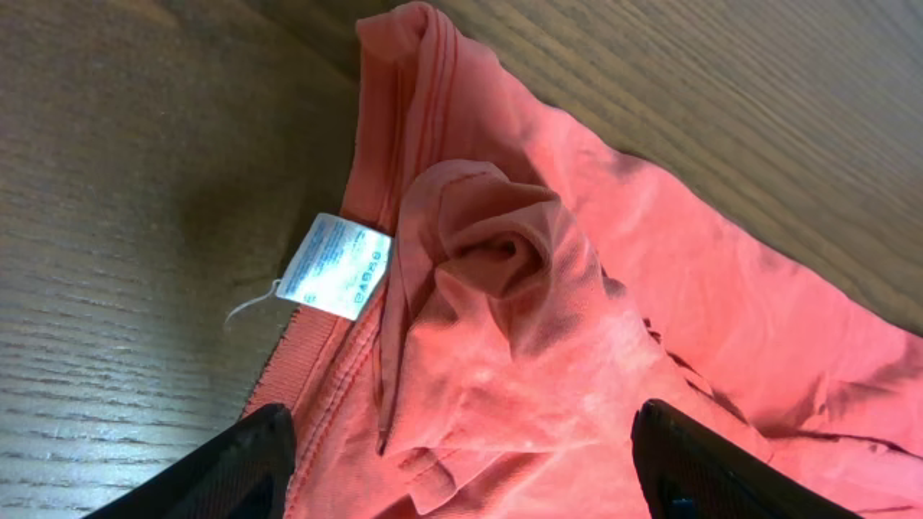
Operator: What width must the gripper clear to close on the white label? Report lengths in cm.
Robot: I'd estimate 2.9 centimeters.
